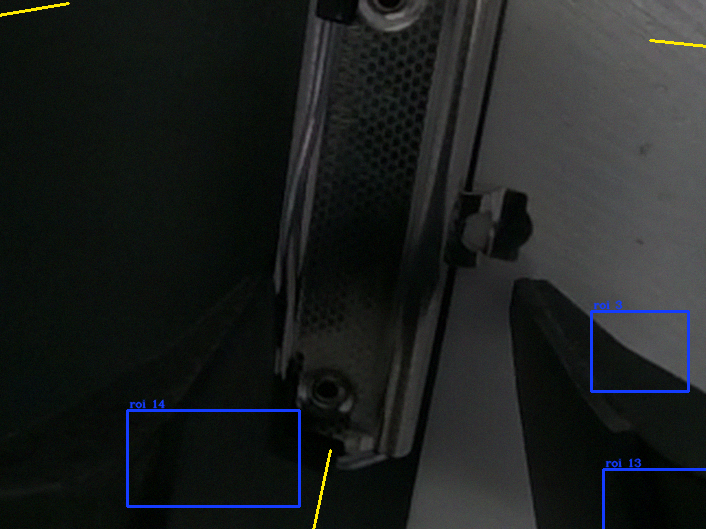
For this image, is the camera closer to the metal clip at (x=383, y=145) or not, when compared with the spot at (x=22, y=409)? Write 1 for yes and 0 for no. 1
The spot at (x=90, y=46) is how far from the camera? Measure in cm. 14.0 cm
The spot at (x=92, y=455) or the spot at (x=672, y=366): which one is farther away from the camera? The spot at (x=672, y=366)
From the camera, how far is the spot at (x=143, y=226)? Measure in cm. 15.2 cm
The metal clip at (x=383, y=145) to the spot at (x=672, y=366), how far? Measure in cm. 6.6 cm
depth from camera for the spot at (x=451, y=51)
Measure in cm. 13.0 cm
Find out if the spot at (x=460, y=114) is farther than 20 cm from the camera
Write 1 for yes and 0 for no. 0
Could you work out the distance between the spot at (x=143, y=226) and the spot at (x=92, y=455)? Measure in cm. 7.5 cm
